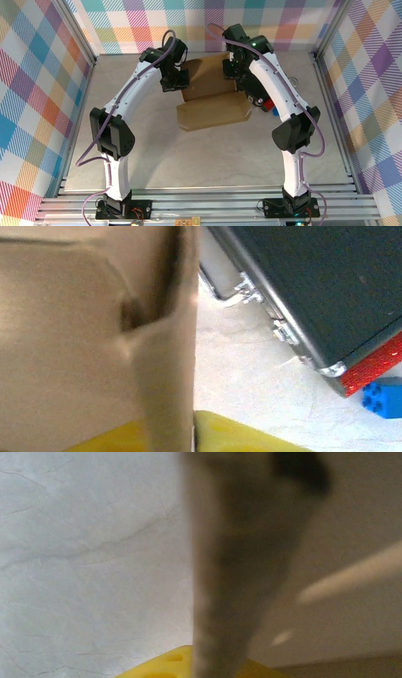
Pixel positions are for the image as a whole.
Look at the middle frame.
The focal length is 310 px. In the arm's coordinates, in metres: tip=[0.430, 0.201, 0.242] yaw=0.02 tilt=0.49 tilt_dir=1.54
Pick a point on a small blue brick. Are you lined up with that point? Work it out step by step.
Small blue brick: at (393, 397)
Spot straight below the gripper: (178, 360)
Offset right in the picture ~ 0.204 m
Offset up in the picture ~ -0.042 m
Picture right, in the arm's axes = (cos(yaw), sin(yaw)) = (cos(0.02), sin(0.02)) = (1.000, 0.020)
Picture up, in the arm's axes = (-sin(yaw), cos(yaw)) = (-0.020, 1.000)
Move = offset right * picture right + offset up * picture up = 0.204 * (1.000, 0.020) + (-0.042) * (-0.020, 1.000) = (0.205, -0.038) m
New position = tip + move = (0.430, 0.201) + (0.205, -0.038) = (0.635, 0.163) m
Distance to move = sqrt(0.205**2 + (-0.038)**2) = 0.208 m
Lined up (within 0.02 m)? 0.208 >= 0.02, so no
